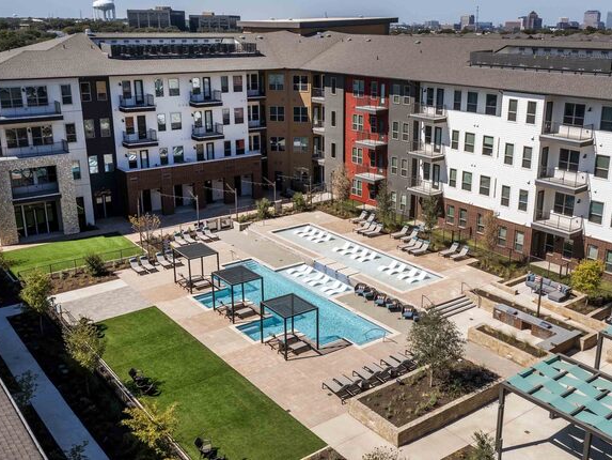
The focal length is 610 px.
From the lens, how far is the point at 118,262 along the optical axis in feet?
139

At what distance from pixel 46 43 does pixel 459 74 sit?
34.7 m

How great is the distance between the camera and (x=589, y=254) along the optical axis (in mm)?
38093

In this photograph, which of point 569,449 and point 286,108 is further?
point 286,108

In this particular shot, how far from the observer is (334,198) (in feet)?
179

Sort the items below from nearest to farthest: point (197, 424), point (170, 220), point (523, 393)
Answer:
1. point (523, 393)
2. point (197, 424)
3. point (170, 220)

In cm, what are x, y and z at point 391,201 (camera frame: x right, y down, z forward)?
(686, -227, 4844)

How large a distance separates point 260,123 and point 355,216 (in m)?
14.1

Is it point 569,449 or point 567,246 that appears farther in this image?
point 567,246

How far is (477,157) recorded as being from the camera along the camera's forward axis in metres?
43.8

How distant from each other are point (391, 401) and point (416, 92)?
28.6m

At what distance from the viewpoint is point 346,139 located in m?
54.6

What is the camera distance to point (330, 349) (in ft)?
102

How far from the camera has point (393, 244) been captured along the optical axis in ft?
150

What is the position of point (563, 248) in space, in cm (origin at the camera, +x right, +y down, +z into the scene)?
(1723, 125, 3972)

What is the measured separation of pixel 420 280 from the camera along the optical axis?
39227mm

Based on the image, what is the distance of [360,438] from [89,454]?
1035 cm

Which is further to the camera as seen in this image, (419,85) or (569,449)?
(419,85)

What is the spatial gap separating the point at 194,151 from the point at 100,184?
8.45 m

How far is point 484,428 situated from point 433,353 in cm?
362

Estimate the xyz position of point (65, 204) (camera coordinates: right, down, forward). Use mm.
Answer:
(-18409, -1930, 48036)

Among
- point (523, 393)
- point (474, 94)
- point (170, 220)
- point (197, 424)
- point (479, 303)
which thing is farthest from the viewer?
point (170, 220)

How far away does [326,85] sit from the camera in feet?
182
